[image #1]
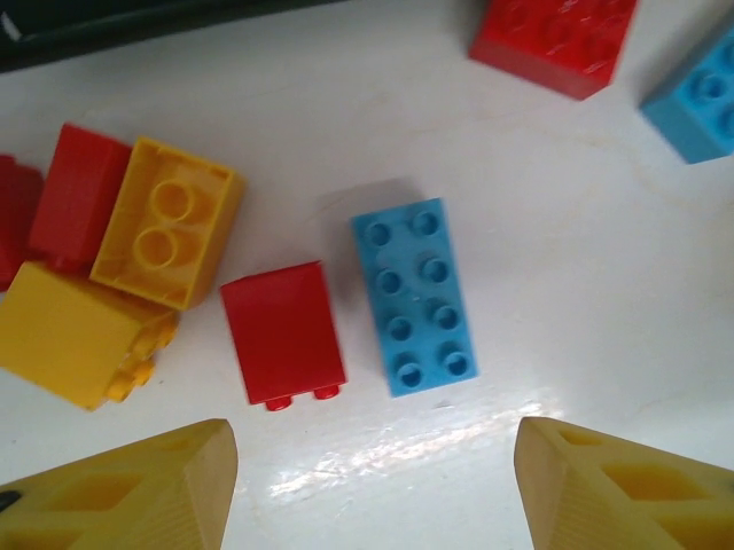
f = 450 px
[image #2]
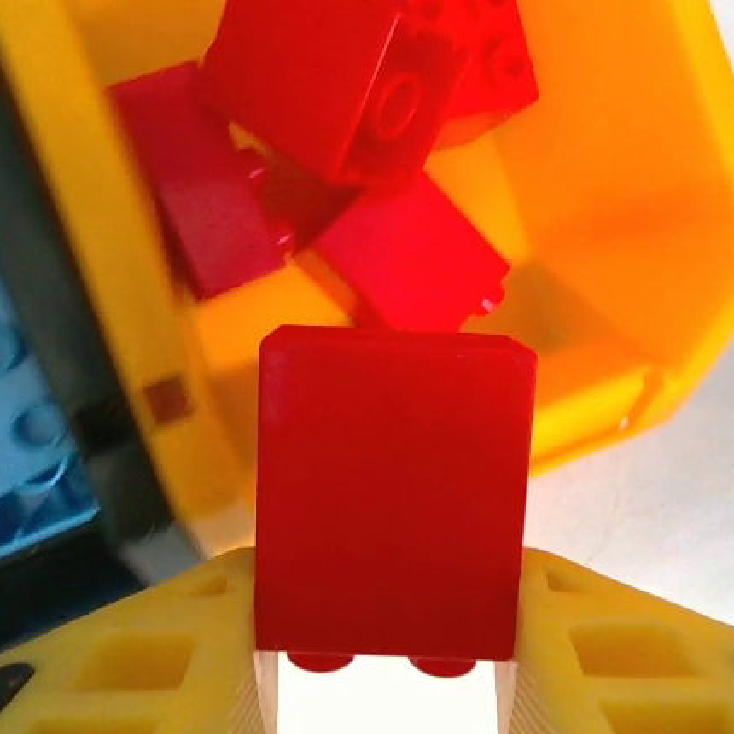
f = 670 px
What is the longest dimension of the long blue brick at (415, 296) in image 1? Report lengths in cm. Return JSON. {"answer_cm": 6}
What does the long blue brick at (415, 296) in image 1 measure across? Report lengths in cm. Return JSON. {"answer_cm": 3}
